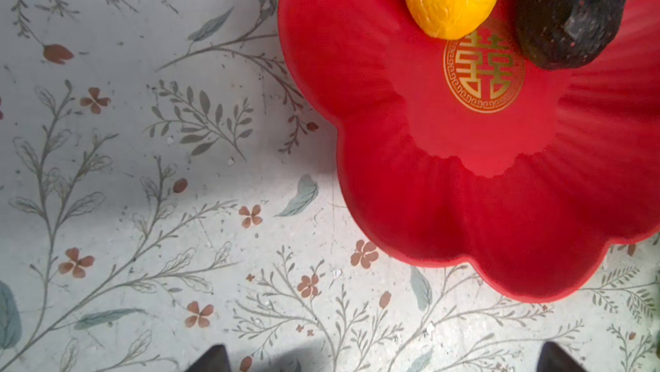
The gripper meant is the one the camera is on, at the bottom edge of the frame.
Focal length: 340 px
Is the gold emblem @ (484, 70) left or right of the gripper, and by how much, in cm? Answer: 7.0 cm to the right, more or less.
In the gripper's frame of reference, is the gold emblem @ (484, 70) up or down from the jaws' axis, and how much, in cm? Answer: Shift 4.1 cm up.
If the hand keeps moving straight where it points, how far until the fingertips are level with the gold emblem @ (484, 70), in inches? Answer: About 6.5 in along the axis.
